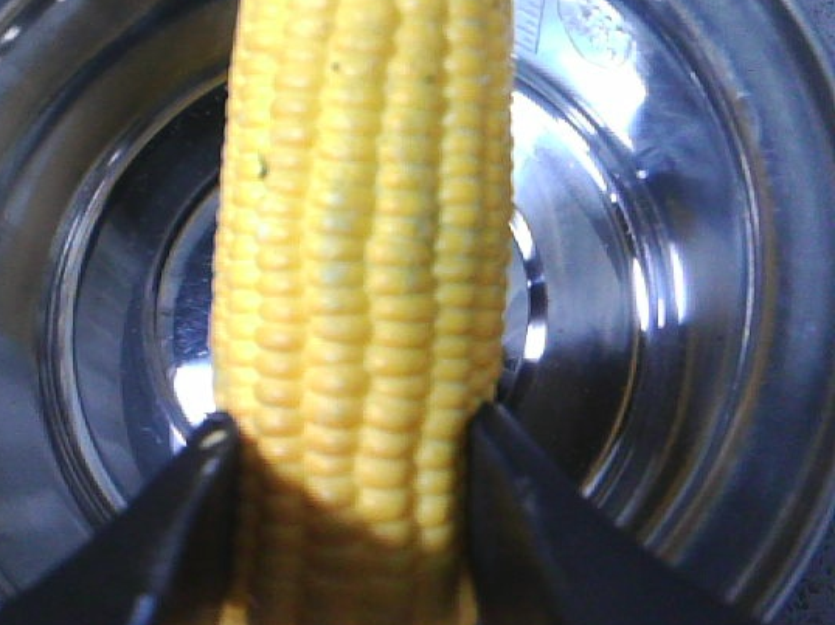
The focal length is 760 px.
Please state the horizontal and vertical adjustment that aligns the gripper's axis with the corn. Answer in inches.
Shift it 0.1 inches to the right and 1.4 inches up.

